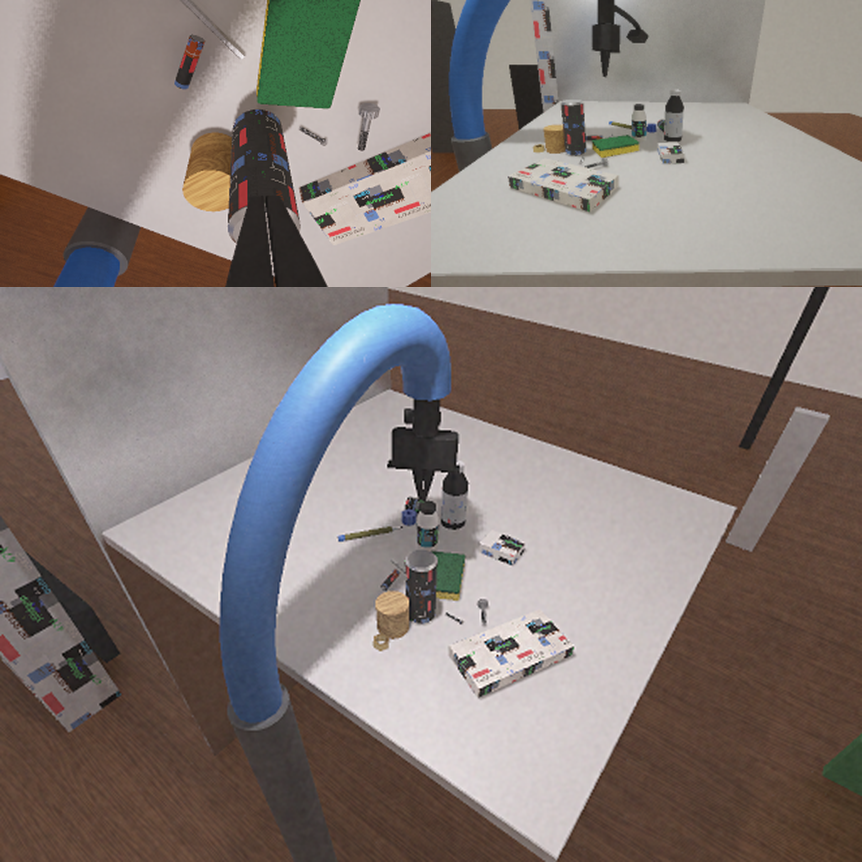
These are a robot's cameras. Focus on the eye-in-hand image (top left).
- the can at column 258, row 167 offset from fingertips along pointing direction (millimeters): 96
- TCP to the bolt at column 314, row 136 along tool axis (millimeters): 183
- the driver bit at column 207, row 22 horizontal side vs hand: left
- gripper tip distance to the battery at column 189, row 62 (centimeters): 18
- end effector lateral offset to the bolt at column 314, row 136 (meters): right by 0.07
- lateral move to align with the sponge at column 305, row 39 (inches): right by 2
